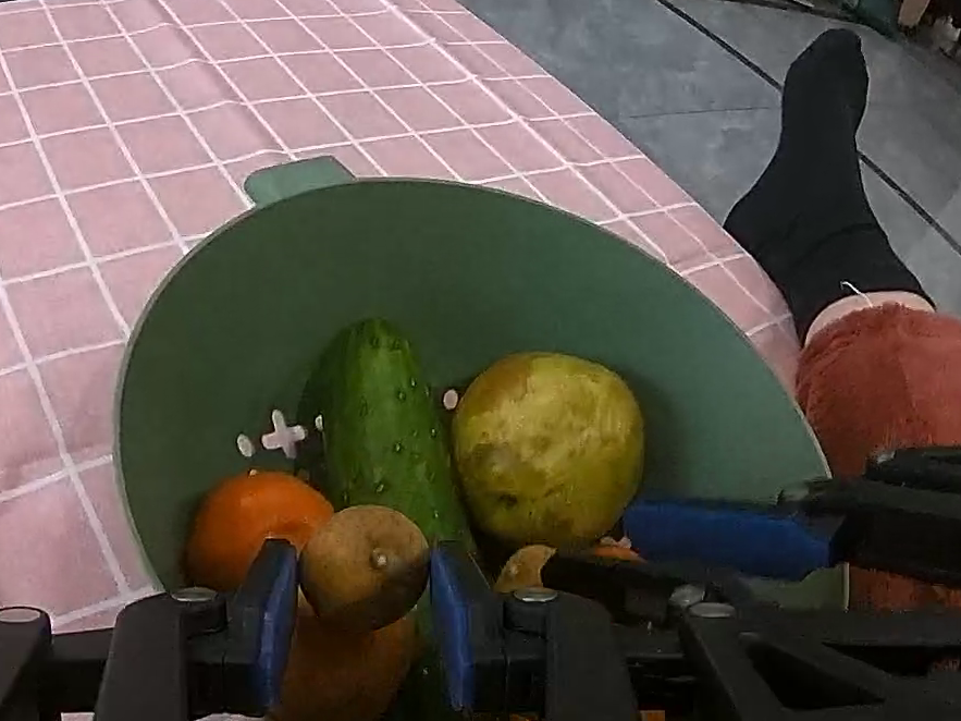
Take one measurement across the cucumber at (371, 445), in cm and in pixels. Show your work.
True span: about 3.9 cm
Opposite edges: (322, 457), (448, 428)
Span in the image = sqrt((448 - 322)^2 + (457 - 428)^2) = 129 px
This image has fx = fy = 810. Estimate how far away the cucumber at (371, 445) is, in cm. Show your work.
Distance from the camera = focal length * true span / span in the image = 810 * 3.9 / 129 = 24.5 cm
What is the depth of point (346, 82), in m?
0.451
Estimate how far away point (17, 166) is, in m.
0.343
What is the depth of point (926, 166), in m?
1.902
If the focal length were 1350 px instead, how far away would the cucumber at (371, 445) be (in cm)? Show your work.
Distance from the camera = focal length * true span / span in the image = 1350 * 3.9 / 129 = 40.8 cm
